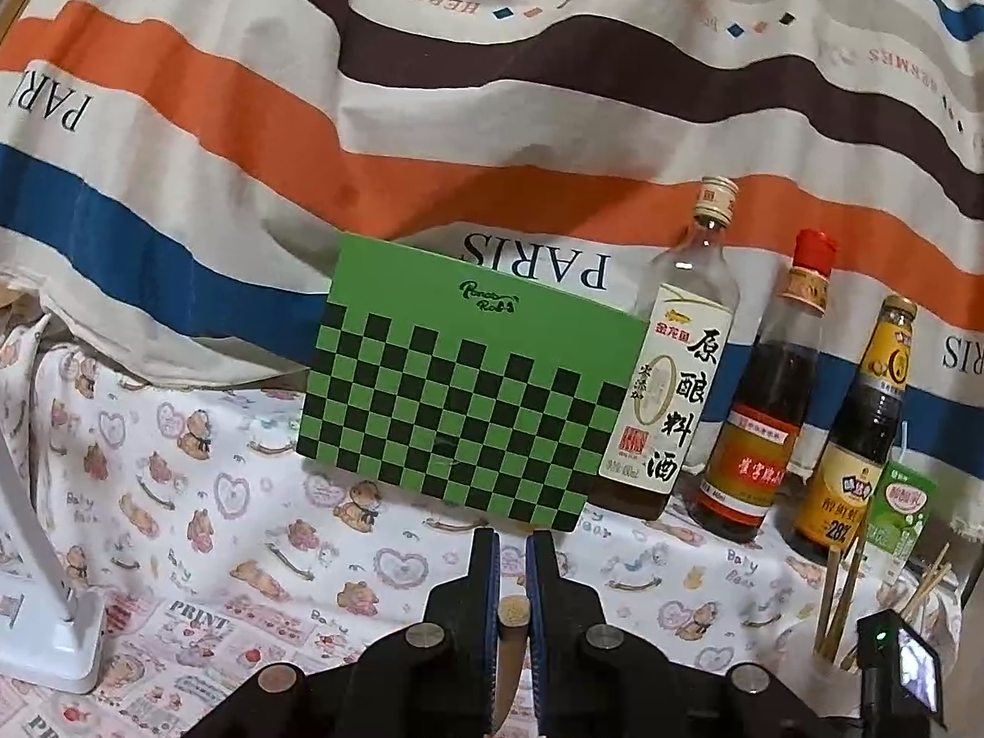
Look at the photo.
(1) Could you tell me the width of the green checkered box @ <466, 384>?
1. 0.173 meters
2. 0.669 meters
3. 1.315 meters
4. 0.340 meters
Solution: 1
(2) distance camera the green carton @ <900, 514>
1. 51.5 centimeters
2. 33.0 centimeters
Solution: 2
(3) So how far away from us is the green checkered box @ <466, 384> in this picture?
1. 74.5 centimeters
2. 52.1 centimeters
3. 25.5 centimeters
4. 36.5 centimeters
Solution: 3
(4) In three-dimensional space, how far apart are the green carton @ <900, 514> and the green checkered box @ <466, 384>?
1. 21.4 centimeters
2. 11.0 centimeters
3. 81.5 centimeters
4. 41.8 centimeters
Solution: 4
